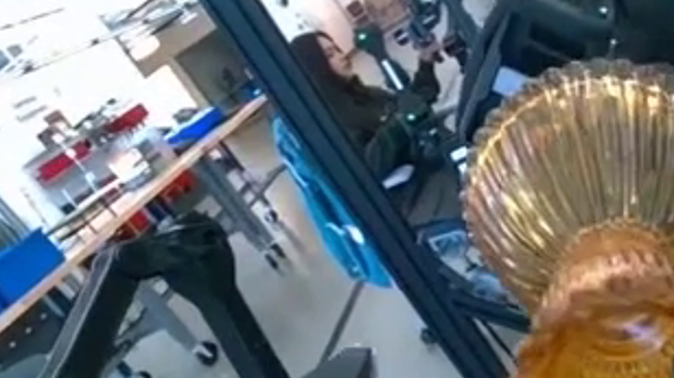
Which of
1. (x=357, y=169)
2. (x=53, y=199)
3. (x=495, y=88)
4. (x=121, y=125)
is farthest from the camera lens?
(x=121, y=125)

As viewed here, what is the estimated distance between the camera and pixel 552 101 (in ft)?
0.521

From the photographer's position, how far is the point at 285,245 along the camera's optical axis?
5189mm

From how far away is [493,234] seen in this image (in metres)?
0.163

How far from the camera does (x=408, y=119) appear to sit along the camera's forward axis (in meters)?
2.155

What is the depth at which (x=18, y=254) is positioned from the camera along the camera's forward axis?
3.542 meters

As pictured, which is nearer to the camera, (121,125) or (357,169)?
(357,169)

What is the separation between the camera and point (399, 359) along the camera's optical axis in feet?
9.800

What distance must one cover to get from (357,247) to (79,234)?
2.020 m

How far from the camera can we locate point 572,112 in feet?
0.504

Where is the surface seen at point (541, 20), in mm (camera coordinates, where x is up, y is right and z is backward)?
(59, 72, -246)

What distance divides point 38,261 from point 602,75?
3.734 meters

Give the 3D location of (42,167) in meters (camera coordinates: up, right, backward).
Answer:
(0.116, -1.780, -4.801)

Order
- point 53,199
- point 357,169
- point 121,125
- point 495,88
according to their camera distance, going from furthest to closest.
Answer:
1. point 121,125
2. point 53,199
3. point 357,169
4. point 495,88

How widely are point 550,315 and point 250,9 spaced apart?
0.552 m

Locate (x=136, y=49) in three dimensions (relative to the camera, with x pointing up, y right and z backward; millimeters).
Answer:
(981, -1387, -5526)

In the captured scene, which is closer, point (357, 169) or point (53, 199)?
point (357, 169)

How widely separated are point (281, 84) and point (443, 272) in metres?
0.227

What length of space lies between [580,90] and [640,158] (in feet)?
0.071

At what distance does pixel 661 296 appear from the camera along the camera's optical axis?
9.7 cm

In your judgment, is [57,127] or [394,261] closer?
[394,261]

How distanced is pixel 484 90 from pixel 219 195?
4.908 meters

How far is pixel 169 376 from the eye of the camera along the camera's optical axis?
455.7 cm
